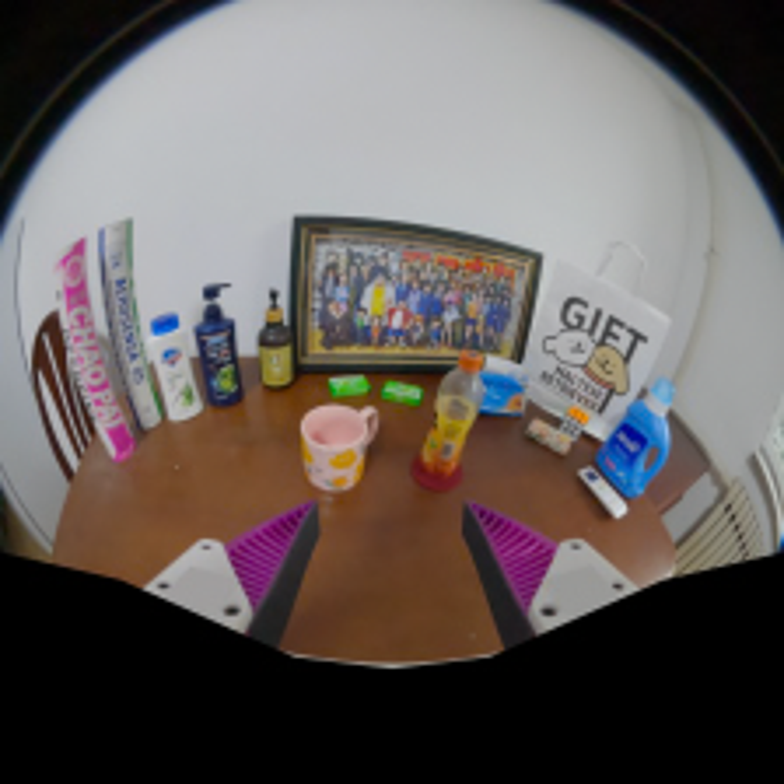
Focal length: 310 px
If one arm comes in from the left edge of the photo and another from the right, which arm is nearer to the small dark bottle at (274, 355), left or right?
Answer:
Left.
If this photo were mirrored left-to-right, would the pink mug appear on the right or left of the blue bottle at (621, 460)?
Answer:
Right.
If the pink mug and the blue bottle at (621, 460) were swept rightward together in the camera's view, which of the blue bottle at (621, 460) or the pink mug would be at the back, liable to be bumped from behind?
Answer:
The pink mug.
